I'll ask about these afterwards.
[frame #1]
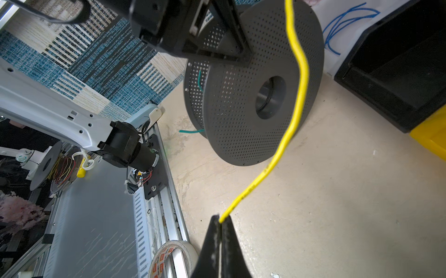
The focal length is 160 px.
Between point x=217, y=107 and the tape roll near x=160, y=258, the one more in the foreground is point x=217, y=107.
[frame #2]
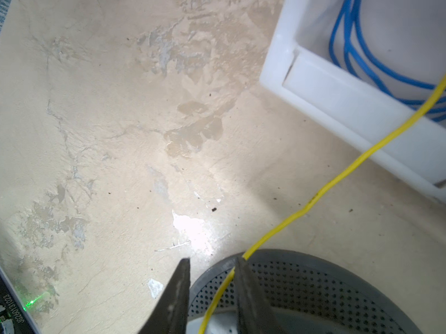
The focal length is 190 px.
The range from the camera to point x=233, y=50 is 15.6 cm.
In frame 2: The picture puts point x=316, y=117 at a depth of 11.3 cm.
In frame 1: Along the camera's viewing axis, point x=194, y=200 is 32.7 cm out.
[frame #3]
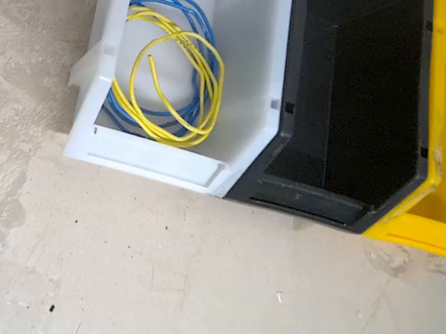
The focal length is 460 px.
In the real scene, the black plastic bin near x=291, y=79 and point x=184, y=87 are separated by 8.3 cm, point to point.
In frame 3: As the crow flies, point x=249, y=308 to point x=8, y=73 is 24.7 cm.
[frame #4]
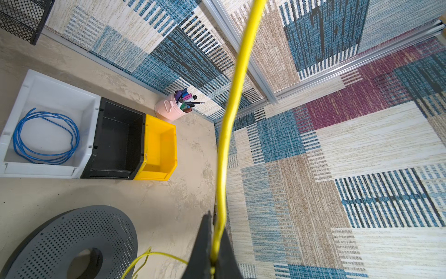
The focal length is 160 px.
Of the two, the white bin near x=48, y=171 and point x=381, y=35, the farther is point x=381, y=35.
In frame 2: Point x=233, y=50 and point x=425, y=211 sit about 17.0 cm from each other.
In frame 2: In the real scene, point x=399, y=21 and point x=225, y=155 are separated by 13.8 cm, point to point.
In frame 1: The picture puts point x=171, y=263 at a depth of 29.1 cm.
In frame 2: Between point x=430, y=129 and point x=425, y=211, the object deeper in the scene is point x=425, y=211.
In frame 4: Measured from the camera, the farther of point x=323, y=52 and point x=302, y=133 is point x=302, y=133.
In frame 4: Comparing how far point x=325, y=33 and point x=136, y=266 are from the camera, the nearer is point x=136, y=266.
